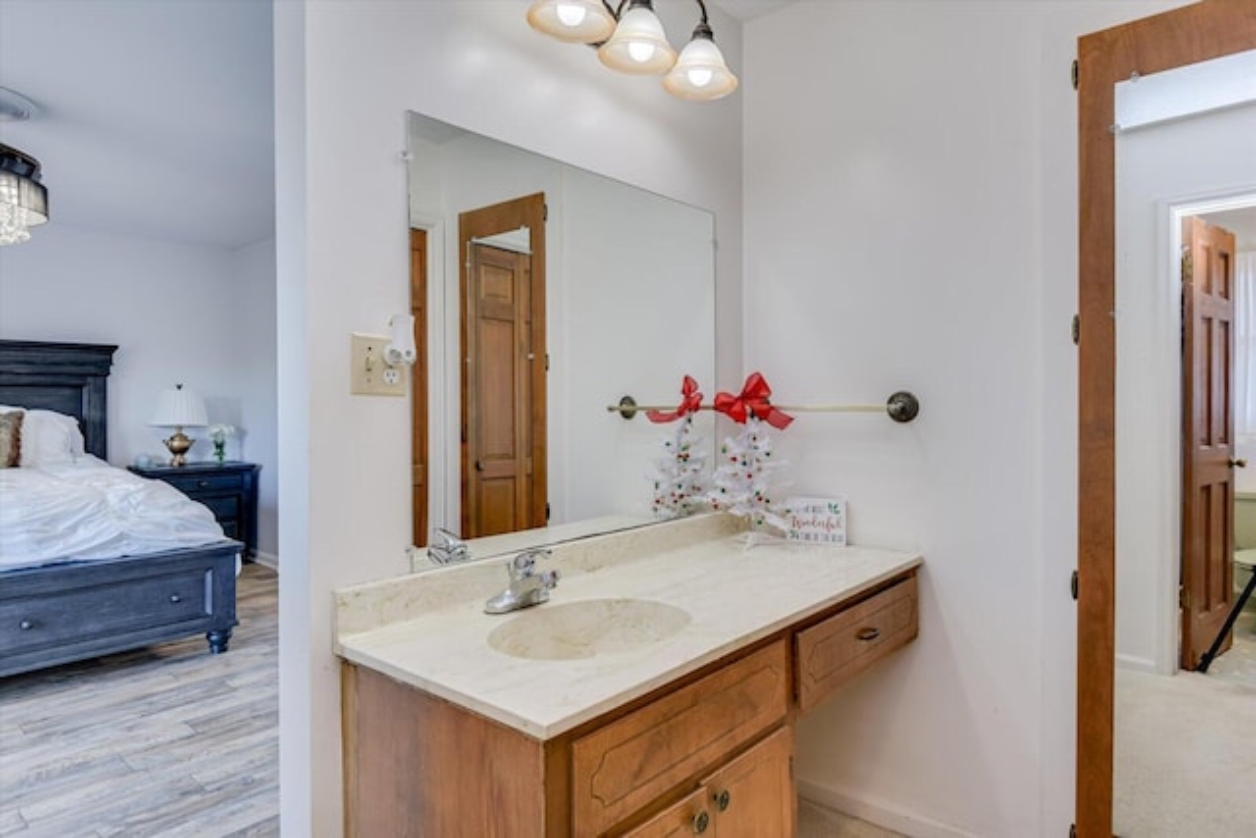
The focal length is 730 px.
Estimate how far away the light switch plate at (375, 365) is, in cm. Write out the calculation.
Edge pixels: (378, 335), (378, 396)
Real size ≈ 11.8 cm
Apparent size = 396 − 335 = 61 px
Depth = focal length × real size / apparent size = 730 × 11.8 / 61 = 141.2 cm
